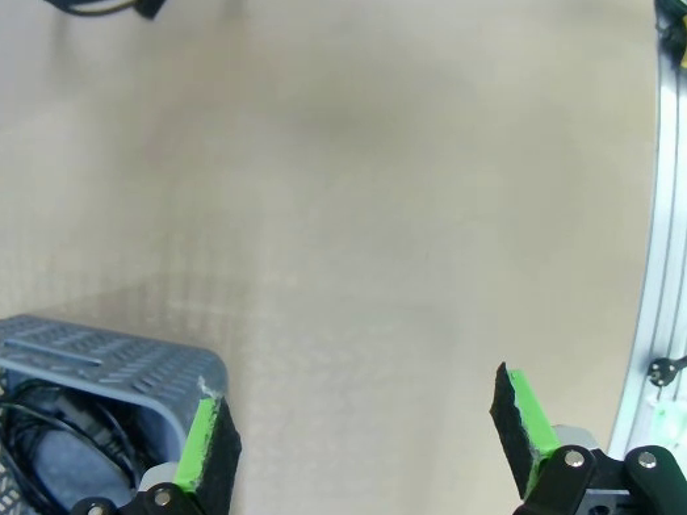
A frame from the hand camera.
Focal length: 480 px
1. Which sits closer to the camera, the point at (177, 214) or the point at (681, 317), in this frame?
point at (177, 214)
2. What's the length of the vector from the point at (629, 113) to the point at (214, 191), in mm? Digits only.
322
3. what's the real distance the point at (681, 317) to the point at (413, 312)
Give it in mm. Digits only.
387
4. What distance is the point at (629, 113) from the camera at, in mm? Digits only.
318
5. Is the point at (413, 312) out past 200mm from the camera? Yes or no?
yes
6. How far is the point at (250, 170) from me, looking through this camera, in mm? Digits only.
323
